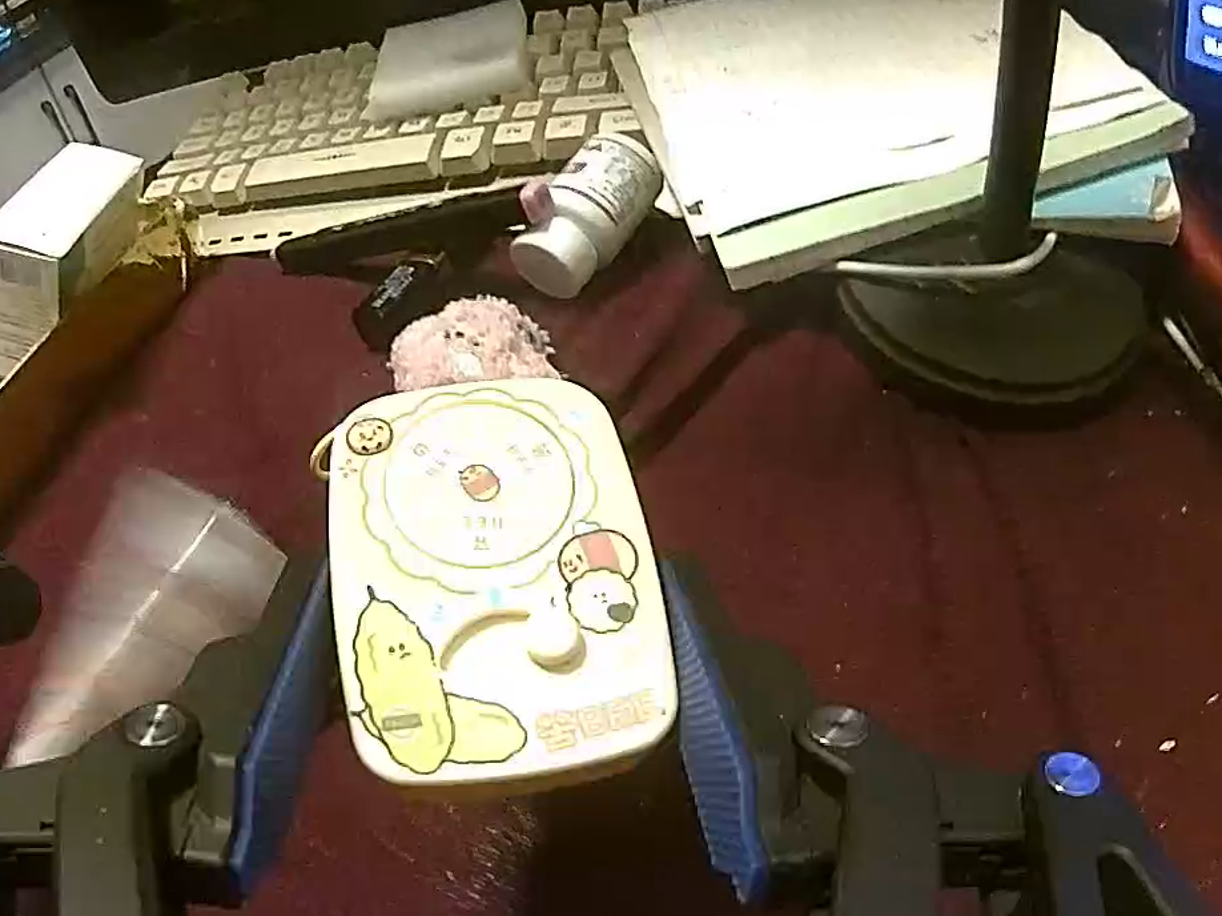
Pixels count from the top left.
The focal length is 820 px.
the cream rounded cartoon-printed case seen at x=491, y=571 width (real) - 45 millimeters.
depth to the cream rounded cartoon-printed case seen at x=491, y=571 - 107 millimeters.
